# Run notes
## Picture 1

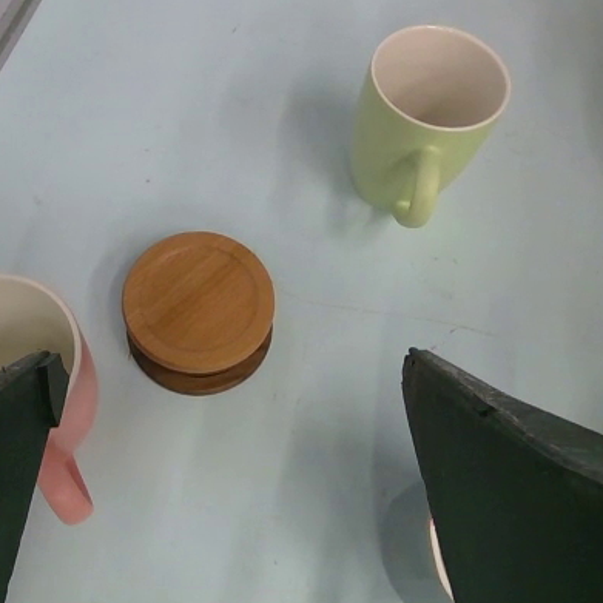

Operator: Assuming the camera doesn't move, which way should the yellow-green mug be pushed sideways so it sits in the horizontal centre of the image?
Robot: left
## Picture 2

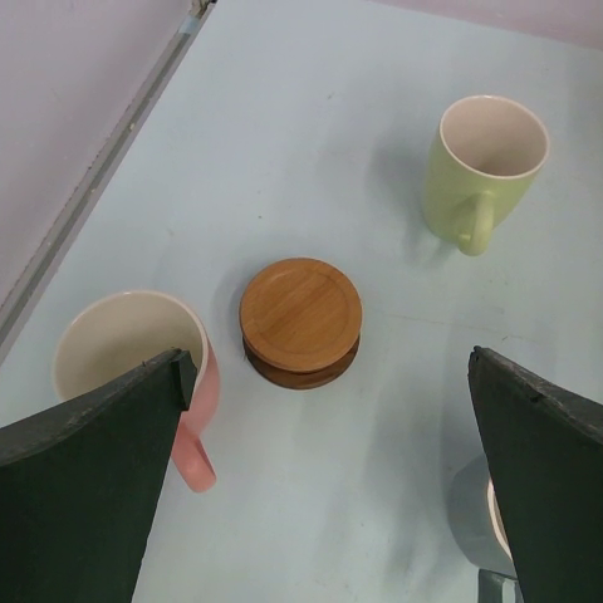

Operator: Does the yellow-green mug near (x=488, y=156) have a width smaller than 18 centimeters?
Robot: yes
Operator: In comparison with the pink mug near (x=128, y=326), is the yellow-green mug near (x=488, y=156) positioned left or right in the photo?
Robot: right
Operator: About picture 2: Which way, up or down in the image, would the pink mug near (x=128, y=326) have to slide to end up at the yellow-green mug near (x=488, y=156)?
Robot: up
